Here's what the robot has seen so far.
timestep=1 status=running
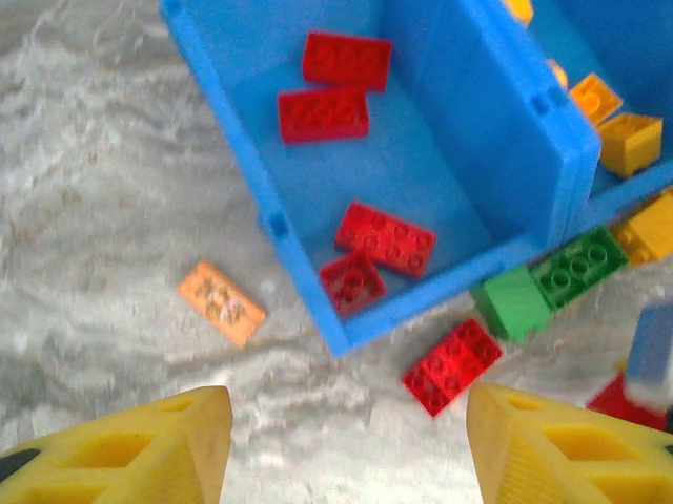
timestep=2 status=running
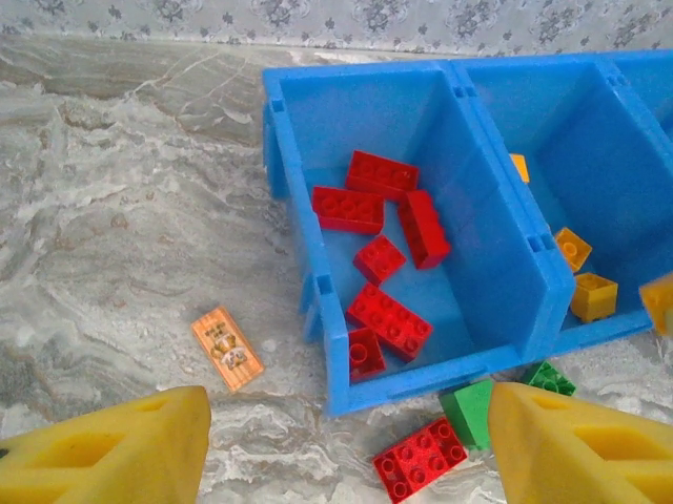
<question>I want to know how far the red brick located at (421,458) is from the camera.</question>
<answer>28.7 centimeters</answer>
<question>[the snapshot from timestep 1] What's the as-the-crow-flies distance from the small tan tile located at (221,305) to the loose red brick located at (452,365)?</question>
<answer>15.9 centimeters</answer>
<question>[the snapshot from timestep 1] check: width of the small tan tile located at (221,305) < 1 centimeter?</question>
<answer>no</answer>
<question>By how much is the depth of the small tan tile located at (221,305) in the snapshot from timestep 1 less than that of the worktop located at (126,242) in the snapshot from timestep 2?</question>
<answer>6.2 centimeters</answer>
